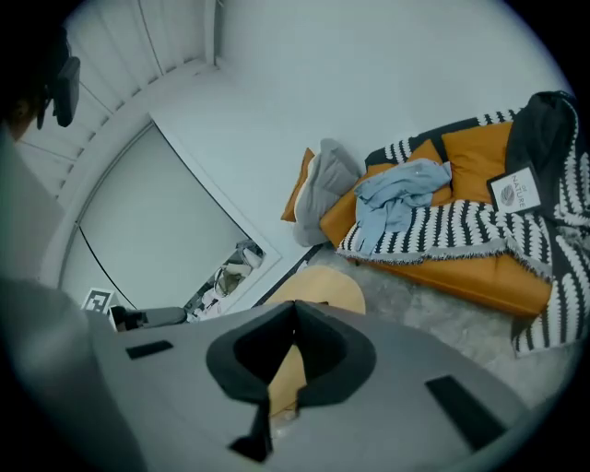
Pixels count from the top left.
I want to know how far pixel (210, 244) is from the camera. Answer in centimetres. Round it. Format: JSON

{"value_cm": 146}

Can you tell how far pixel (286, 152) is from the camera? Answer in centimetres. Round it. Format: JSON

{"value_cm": 136}

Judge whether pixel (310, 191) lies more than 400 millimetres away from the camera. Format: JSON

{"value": true}

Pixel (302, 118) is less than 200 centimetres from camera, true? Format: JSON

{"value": true}

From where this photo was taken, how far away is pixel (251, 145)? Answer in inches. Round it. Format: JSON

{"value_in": 49}

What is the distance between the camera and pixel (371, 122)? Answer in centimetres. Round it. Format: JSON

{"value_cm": 69}

